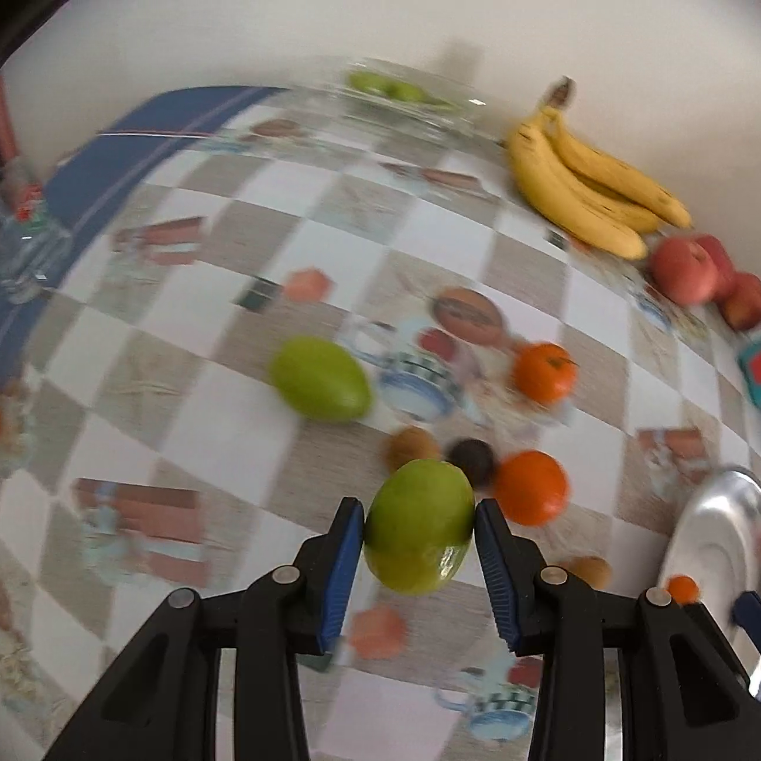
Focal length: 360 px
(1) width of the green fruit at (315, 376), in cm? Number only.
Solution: 5.1
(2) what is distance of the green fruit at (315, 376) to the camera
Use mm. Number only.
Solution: 158
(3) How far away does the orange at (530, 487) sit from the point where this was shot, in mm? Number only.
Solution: 163
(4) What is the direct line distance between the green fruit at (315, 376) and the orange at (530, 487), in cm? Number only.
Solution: 11.3
